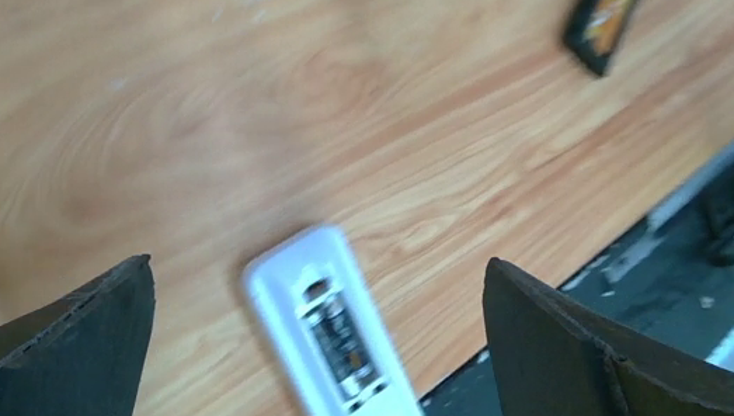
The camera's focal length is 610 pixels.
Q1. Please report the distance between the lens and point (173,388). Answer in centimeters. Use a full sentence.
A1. Looking through the camera, point (173,388) is about 24.6 centimeters away.

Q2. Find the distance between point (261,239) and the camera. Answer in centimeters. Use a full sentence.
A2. From the lens, point (261,239) is about 26.5 centimeters away.

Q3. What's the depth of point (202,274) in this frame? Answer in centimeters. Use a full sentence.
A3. Point (202,274) sits 25.1 centimeters from the camera.

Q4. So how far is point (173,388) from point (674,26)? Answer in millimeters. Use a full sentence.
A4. The segment joining point (173,388) and point (674,26) has a length of 384 millimeters.

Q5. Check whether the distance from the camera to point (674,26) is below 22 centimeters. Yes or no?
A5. no

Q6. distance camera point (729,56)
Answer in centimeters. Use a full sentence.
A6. Relative to the camera, point (729,56) sits at a depth of 45.0 centimeters.

